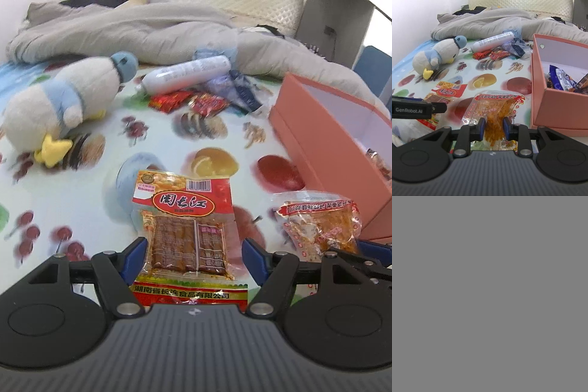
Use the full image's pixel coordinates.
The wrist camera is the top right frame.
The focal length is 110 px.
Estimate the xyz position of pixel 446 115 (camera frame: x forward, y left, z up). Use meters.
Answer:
(0.264, 0.109, -0.044)

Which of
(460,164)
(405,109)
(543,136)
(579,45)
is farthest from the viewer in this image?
(579,45)

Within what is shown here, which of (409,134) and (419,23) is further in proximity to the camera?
(419,23)

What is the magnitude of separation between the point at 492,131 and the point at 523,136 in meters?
0.066

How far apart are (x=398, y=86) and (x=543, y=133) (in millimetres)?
577

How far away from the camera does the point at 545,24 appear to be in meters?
0.537

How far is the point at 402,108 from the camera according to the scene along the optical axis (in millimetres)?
93

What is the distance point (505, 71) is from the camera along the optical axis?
15.17 inches

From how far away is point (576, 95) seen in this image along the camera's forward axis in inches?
4.64

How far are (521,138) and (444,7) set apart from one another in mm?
2394

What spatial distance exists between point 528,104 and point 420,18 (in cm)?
183.3

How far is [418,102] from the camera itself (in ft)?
0.366

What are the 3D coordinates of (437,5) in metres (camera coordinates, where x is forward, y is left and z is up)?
(1.299, 0.938, 1.598)

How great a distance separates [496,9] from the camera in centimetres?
65.3

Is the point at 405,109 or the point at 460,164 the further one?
the point at 405,109

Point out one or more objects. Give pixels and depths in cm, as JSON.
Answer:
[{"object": "pink box", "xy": [567, 111], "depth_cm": 14.1}]

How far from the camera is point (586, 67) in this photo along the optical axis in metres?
0.348

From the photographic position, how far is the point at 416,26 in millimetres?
1077
